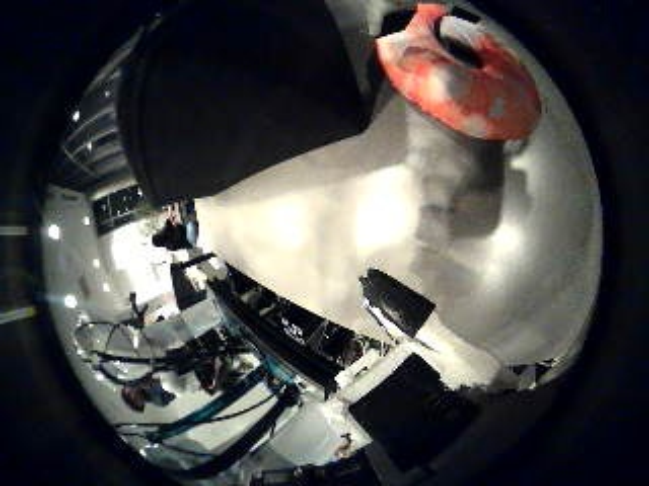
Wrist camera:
Query: Tell me the distance from the viewpoint to the point at <370, 140>. Give it in inches. Digits only.
Result: 4.0
Query: So is the point at <301, 120> further from the camera than 2in, would you say?
Result: Yep.
Query: What's the z-distance of the point at <455, 173> from the camera? Give it in inches. Digits only.
Result: 3.0
Query: how much further is the point at <262, 201> than the point at <453, 237> from the cam
Give it in inches. Digits only.
Result: 4.4
Query: From the camera, how far is the point at <317, 262>? Give it in inches. Digits only.
Result: 6.8
